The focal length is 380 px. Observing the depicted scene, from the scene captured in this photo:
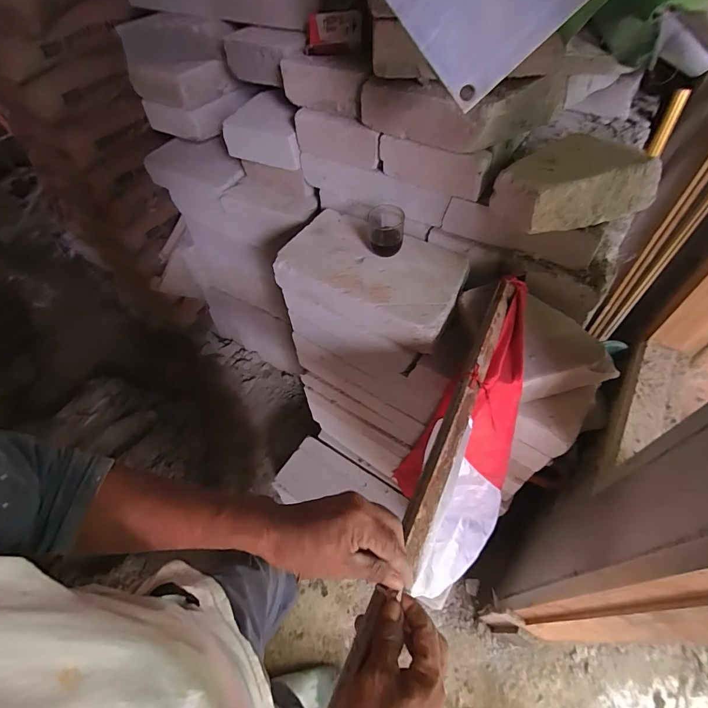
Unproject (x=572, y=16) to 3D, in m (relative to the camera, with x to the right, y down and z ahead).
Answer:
(0.204, -0.318, 0.358)

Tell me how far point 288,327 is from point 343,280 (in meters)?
0.737

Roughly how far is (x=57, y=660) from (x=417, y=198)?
73.0 centimetres

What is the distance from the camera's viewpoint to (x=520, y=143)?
721mm

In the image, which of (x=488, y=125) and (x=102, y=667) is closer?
(x=102, y=667)

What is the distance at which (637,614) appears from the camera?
1.756 ft

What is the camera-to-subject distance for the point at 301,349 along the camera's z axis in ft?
3.102

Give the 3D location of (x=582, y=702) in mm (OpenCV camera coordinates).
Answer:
(611, 937, 1062)

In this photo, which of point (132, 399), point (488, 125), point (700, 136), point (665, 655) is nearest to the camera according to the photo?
point (488, 125)

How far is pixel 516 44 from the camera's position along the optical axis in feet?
1.209

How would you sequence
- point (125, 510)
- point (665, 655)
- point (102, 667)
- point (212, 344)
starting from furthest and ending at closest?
point (212, 344) > point (665, 655) > point (125, 510) > point (102, 667)

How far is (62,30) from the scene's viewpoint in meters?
1.074

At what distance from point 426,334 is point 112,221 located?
1.449m

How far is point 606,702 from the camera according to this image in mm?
1061

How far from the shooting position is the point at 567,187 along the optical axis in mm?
528

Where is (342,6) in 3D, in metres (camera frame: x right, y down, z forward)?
(-0.022, -0.612, 0.658)

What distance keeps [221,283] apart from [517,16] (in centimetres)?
123.2

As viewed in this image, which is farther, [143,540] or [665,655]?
[665,655]

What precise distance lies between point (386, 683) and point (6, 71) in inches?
68.69

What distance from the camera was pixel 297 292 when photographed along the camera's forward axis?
30.02 inches

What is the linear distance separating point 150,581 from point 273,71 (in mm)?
903

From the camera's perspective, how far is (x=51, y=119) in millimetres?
1171

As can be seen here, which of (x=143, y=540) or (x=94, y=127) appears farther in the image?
(x=94, y=127)
